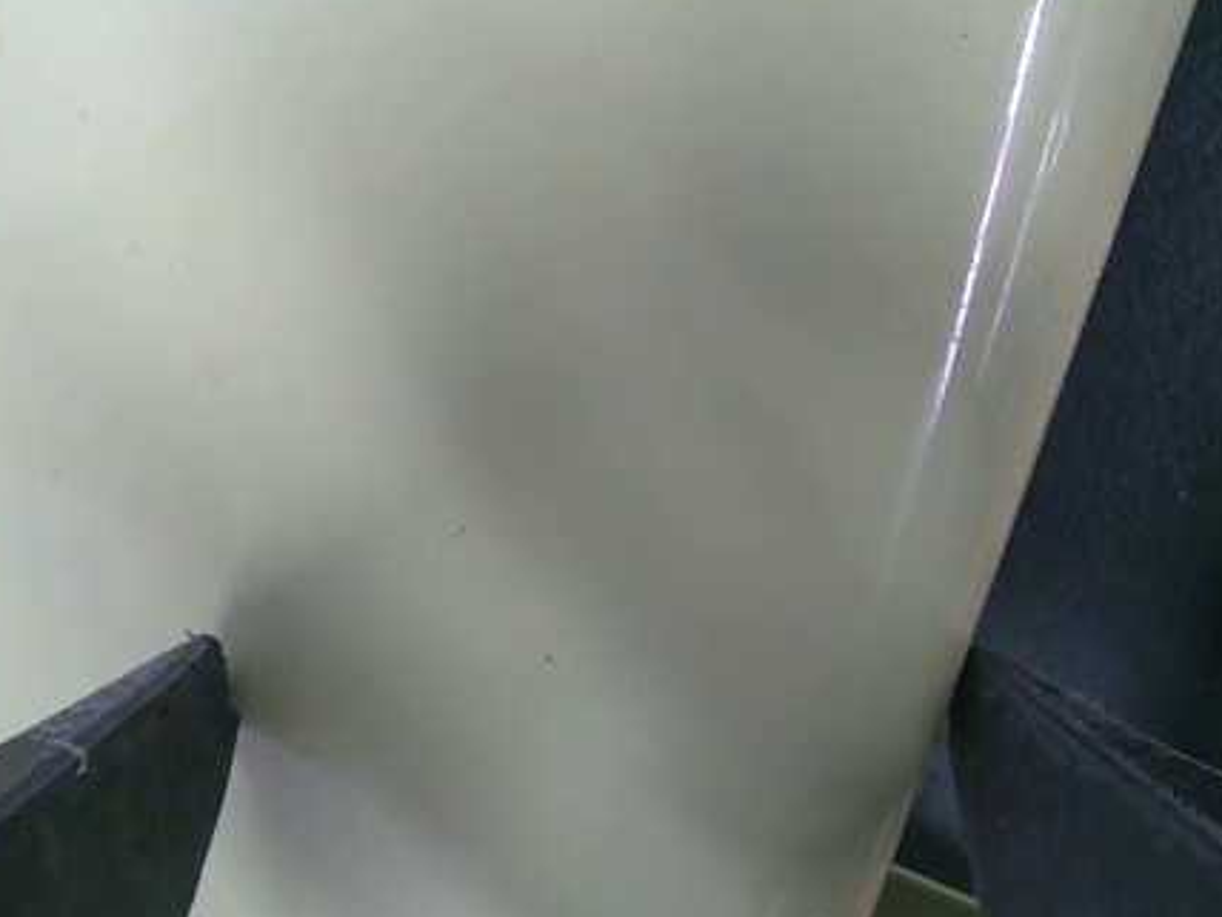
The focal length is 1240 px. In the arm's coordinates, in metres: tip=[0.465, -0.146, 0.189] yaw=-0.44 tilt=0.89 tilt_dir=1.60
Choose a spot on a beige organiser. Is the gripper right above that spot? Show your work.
Beige organiser: at (506, 184)
Going straight down, the gripper lands at: (589, 670)
Error right in the image: about -0.003 m
Error up in the image: about 0.055 m
Image right, in the arm's axes = (cos(yaw), sin(yaw)) = (cos(-0.44), sin(-0.44)) = (0.905, -0.426)
Image up, in the arm's axes = (-sin(yaw), cos(yaw)) = (0.426, 0.905)
Move = error right * image right + error up * image up = -0.003 * (0.905, -0.426) + 0.055 * (0.426, 0.905) = (0.021, 0.051) m
Goal = tip + move = (0.465, -0.146) + (0.021, 0.051) = (0.486, -0.095) m
Length of the move = sqrt(0.021^2 + 0.051^2) = 0.055 m
Lined up (within 0.02 m)? 0.055 >= 0.02, so no
